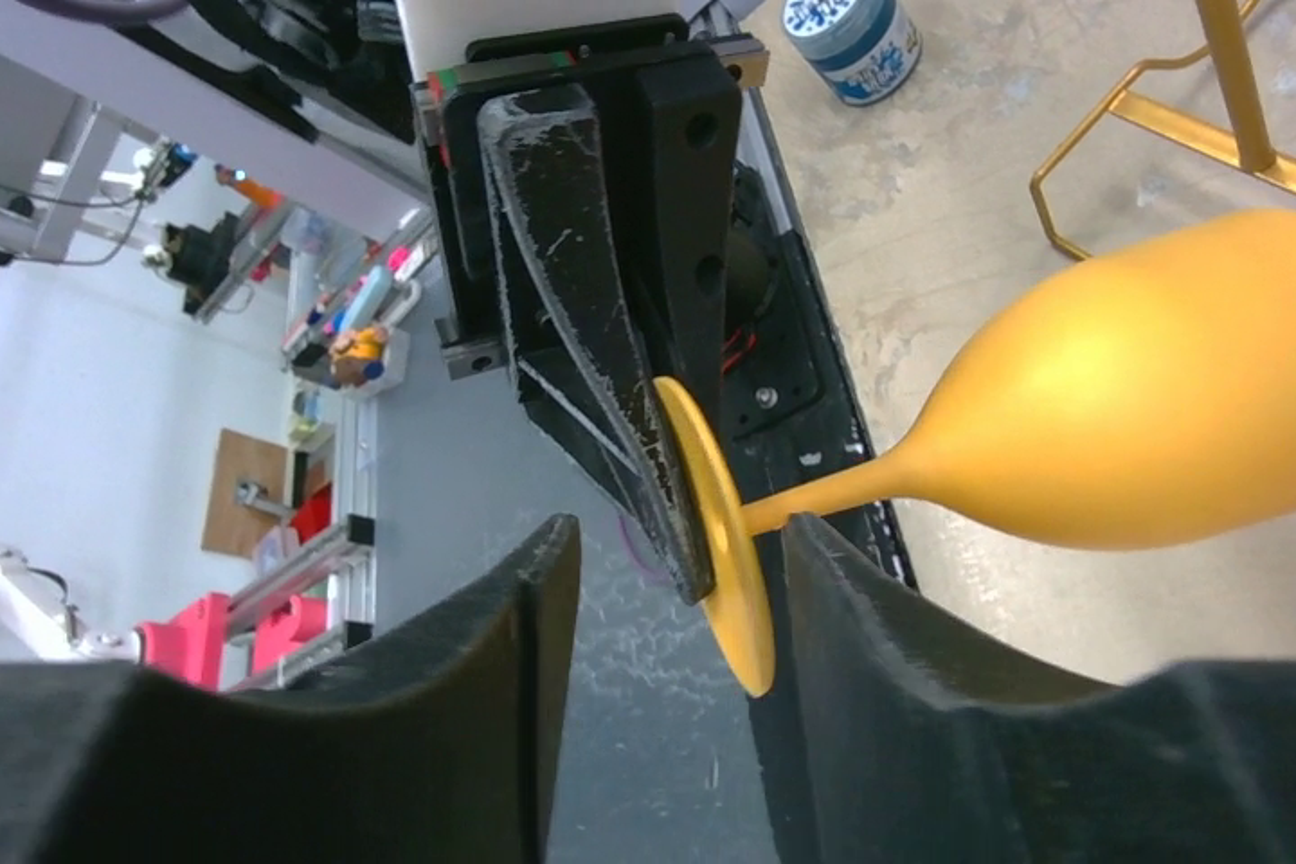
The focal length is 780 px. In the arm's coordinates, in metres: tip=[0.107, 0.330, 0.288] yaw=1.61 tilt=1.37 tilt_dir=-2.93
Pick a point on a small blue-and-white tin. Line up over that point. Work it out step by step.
Small blue-and-white tin: at (850, 40)
Where the gripper would land: (1087, 667)
Offset right in the image ≈ -0.049 m
Offset up in the image ≈ 0.366 m
Image right, in the arm's axes = (cos(yaw), sin(yaw)) = (cos(1.61), sin(1.61)) = (-0.039, 0.999)
Image up, in the arm's axes = (-sin(yaw), cos(yaw)) = (-0.999, -0.039)
Move = offset right · image right + offset up · image up = -0.049 · (-0.039, 0.999) + 0.366 · (-0.999, -0.039) = (-0.364, -0.063) m
Goal = tip + move = (0.107, 0.330) + (-0.364, -0.063) = (-0.257, 0.267) m
Length of the move = √((-0.364)² + (-0.063)²) = 0.369 m
Already lined up (within 0.02 m)? 0.369 ≥ 0.02, so no
